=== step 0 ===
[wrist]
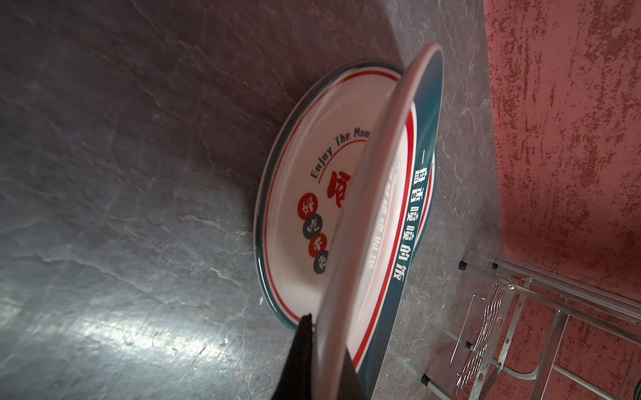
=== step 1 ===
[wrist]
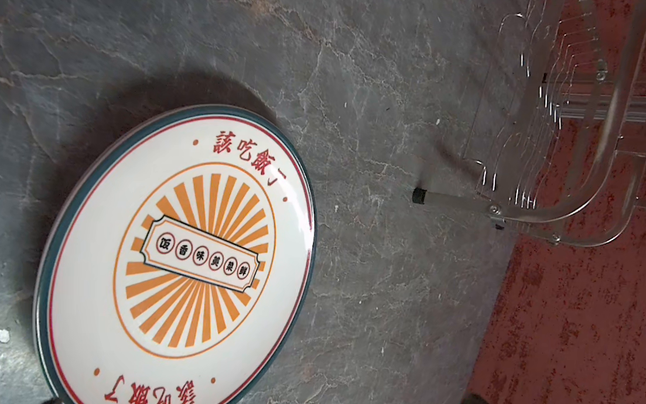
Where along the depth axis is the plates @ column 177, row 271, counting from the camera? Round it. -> 0.22 m
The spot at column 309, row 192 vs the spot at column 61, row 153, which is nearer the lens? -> the spot at column 61, row 153
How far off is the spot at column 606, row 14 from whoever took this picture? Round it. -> 0.67 m
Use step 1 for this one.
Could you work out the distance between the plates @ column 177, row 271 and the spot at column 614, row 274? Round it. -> 0.83 m
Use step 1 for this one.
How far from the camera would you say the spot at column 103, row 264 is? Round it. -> 0.18 m
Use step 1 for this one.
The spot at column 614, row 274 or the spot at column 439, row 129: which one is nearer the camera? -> the spot at column 439, row 129
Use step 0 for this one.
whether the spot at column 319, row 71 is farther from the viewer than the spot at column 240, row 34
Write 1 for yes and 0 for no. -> 1
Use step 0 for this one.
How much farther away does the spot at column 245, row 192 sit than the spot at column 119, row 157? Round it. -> 0.04 m
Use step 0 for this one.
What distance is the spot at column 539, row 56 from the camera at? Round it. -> 0.31 m
